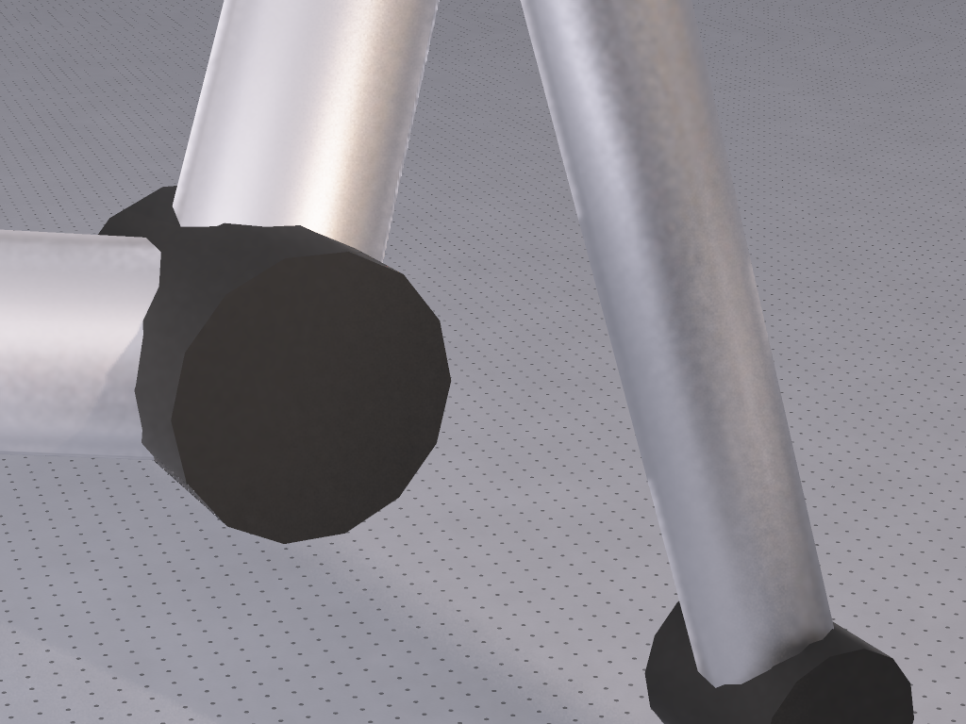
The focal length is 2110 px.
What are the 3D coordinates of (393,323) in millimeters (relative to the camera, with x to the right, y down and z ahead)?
(-16, -7, 368)

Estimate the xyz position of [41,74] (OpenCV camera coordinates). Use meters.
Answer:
(-0.436, -0.284, 2.082)

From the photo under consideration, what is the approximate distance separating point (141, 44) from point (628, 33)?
1834 mm

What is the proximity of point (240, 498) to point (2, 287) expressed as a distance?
0.180ft

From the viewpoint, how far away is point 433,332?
372 mm

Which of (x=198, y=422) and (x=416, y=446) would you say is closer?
(x=198, y=422)

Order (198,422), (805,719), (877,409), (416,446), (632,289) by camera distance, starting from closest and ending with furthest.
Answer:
1. (198,422)
2. (416,446)
3. (632,289)
4. (805,719)
5. (877,409)

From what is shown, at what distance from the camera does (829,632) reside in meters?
0.586

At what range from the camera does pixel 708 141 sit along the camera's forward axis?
0.515 meters

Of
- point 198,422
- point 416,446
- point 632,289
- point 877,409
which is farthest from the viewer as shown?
point 877,409

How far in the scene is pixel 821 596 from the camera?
580mm

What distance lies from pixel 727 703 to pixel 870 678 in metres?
0.040

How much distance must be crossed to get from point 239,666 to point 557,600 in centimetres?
14.8

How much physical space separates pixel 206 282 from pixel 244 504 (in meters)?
0.039

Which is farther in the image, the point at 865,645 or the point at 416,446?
the point at 865,645

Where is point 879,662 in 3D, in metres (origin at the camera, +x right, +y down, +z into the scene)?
(0.109, 0.083, 0.580)

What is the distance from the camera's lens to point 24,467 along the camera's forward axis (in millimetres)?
1054

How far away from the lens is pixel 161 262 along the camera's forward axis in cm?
37.3

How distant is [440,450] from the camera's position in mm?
1091

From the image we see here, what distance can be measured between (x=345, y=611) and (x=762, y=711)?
1.169 feet

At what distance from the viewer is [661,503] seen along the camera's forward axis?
56.4cm

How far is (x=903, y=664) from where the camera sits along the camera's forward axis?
0.863 m
